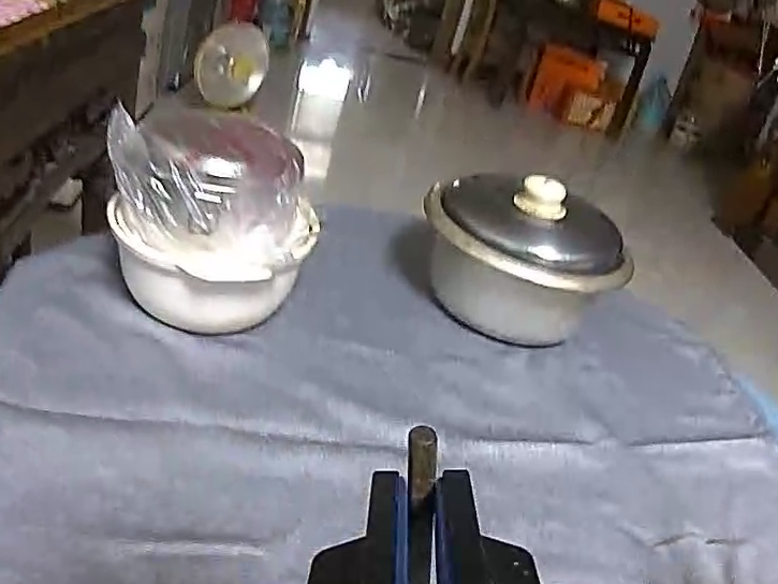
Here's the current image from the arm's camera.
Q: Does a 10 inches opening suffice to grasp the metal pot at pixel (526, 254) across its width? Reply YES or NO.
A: YES
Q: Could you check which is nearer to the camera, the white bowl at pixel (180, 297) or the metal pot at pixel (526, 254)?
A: The white bowl is nearer.
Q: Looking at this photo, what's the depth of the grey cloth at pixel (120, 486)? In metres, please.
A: Close to 0.389 metres.
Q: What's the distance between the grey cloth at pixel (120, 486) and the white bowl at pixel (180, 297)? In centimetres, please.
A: I get 16.6 centimetres.
